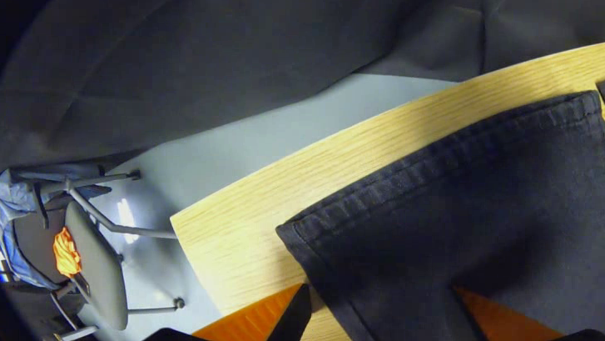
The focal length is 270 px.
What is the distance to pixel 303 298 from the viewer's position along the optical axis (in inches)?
5.32

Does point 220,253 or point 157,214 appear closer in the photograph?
point 220,253

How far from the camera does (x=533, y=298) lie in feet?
0.307

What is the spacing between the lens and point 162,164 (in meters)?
1.280

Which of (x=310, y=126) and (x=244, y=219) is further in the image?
(x=310, y=126)

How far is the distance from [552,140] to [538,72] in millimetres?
51

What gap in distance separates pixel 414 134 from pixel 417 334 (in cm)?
13.0

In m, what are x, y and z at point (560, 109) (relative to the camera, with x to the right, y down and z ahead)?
(0.139, -0.043, 0.092)

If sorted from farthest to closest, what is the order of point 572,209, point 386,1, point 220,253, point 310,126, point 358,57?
point 310,126 → point 358,57 → point 386,1 → point 220,253 → point 572,209

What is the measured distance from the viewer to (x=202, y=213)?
0.165 m

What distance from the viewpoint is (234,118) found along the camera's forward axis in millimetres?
1000

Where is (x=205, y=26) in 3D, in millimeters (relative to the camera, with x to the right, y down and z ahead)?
(-210, -304, 419)

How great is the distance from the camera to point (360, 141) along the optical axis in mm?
135

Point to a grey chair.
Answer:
(96,268)

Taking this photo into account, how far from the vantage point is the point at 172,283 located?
128.4 centimetres

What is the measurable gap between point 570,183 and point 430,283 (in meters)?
0.105

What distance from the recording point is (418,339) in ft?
0.377

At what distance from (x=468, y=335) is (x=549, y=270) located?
2.80 inches
